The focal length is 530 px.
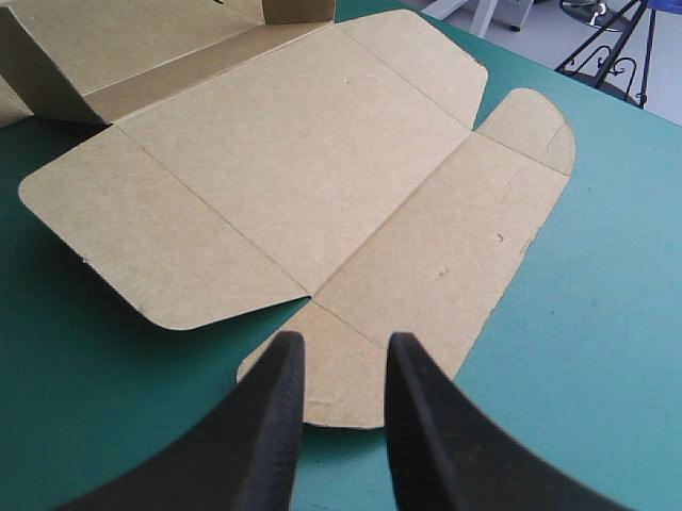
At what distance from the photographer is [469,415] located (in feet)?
0.278

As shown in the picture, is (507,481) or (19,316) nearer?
(507,481)

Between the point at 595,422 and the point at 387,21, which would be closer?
the point at 595,422

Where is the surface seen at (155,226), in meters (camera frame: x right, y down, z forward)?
(-0.109, -0.003, 0.311)

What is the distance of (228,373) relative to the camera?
295 mm

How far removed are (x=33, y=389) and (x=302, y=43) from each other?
1.169 feet

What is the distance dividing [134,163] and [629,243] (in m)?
0.388

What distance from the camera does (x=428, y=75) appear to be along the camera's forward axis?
1.778 feet

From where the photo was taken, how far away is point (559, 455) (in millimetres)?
296

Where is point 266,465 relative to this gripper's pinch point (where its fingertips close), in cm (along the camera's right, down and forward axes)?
(-1.1, 0.0, -5.0)

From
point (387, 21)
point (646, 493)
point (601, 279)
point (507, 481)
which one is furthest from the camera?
point (387, 21)

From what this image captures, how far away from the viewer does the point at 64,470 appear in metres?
0.247

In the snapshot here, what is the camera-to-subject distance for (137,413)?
0.889 feet

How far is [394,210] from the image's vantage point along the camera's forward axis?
0.416m

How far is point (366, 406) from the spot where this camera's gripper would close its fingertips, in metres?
0.185

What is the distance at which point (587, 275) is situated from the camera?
0.403m

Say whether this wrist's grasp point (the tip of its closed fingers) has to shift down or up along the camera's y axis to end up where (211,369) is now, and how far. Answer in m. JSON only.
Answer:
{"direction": "down", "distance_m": 0.046}

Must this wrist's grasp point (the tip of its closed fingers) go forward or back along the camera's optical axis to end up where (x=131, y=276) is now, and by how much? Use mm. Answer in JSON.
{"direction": "forward", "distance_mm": 161}

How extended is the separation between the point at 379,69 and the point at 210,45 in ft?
0.591

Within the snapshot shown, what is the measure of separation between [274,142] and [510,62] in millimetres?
387

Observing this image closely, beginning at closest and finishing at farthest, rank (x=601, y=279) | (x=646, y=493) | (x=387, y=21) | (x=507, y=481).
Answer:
(x=507, y=481) → (x=646, y=493) → (x=601, y=279) → (x=387, y=21)

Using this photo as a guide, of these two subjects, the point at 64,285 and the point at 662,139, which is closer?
the point at 64,285

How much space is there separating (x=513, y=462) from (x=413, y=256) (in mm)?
315

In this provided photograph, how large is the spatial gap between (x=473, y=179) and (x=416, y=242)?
0.106 m

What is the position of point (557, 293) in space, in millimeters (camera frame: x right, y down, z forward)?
(158, 45, 384)

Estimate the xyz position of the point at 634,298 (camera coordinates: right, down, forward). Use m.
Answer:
(0.219, 0.051, 0.395)

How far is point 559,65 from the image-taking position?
2.402 meters
